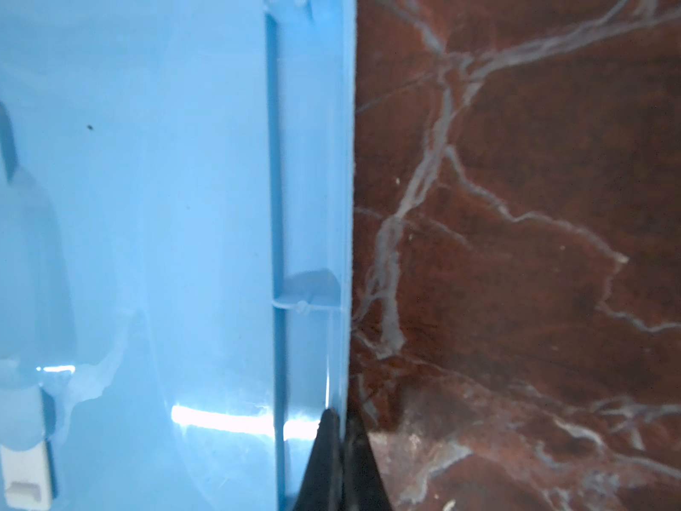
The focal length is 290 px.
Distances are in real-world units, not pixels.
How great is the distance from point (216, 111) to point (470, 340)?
10.0cm

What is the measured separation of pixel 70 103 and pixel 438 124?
4.35 inches

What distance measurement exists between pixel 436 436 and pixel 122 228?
0.120 meters

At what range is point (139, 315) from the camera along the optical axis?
0.313ft

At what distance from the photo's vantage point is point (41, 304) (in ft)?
0.321

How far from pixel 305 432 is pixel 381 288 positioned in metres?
0.053

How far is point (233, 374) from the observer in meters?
0.095

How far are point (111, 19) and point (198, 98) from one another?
33mm

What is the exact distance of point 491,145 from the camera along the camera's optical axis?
81mm

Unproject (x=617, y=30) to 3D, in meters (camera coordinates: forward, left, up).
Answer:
(0.074, -0.070, 0.053)

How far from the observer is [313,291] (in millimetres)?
89

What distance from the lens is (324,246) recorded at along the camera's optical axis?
87 millimetres

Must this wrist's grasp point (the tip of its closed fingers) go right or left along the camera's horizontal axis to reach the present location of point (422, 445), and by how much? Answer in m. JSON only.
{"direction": "right", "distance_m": 0.030}

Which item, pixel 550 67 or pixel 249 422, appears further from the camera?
pixel 249 422

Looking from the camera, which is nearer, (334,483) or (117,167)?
(334,483)

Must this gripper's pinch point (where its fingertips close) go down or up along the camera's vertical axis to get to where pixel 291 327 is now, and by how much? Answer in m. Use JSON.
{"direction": "up", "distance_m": 0.029}

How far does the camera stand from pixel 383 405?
0.314 ft

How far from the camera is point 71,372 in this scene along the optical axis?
10.1 centimetres

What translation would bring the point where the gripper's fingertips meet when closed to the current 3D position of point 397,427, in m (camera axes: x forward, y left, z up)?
(0.002, -0.021, -0.003)

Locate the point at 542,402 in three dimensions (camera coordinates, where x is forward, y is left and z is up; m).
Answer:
(0.090, -0.063, -0.043)

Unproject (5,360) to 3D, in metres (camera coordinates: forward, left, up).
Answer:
(0.102, 0.121, -0.036)

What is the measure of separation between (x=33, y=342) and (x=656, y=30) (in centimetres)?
20.7

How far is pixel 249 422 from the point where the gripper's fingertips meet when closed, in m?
0.029

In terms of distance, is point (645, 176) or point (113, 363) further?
point (113, 363)

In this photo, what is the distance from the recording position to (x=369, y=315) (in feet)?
0.300
